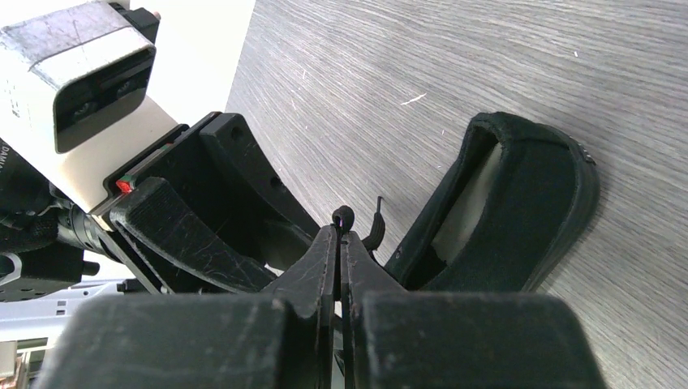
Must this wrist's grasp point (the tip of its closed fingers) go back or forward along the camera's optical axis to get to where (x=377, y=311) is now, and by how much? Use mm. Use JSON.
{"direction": "back", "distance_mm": 116}

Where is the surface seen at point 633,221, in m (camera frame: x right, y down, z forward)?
(0.131, 0.012, 0.158)

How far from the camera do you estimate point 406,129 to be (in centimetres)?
27.5

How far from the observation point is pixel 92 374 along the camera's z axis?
0.098 feet

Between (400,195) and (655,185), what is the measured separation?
0.506 ft

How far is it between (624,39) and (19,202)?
0.984ft

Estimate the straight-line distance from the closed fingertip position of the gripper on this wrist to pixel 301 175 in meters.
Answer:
0.256

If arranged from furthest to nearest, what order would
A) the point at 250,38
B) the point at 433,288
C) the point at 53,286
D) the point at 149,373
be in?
the point at 250,38 → the point at 53,286 → the point at 433,288 → the point at 149,373

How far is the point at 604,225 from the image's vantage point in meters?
0.167

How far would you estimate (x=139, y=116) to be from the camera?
0.522 ft

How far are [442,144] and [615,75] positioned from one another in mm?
103

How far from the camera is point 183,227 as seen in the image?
143 millimetres

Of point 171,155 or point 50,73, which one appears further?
point 171,155

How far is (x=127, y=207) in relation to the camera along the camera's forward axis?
12.8 centimetres

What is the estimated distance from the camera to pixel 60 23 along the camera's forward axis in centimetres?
11.0

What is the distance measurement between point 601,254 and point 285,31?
1.433 feet

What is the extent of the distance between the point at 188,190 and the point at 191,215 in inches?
0.81

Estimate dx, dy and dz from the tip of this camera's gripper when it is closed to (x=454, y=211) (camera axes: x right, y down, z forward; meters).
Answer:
(0.057, -0.009, 0.026)

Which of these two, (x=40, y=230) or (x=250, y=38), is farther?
(x=250, y=38)

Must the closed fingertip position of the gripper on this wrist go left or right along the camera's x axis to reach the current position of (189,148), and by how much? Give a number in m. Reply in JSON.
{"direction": "left", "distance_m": 0.069}

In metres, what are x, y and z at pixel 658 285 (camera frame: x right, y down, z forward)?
(0.135, 0.039, 0.150)

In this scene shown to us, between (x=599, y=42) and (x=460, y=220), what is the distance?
114mm

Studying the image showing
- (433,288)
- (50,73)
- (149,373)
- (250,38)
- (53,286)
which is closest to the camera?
(149,373)

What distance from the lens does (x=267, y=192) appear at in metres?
0.175

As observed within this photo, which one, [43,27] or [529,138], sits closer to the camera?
[43,27]

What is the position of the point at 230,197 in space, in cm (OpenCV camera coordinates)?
(-6.0, 0.1, 18.0)

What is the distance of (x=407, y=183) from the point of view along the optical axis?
0.270m
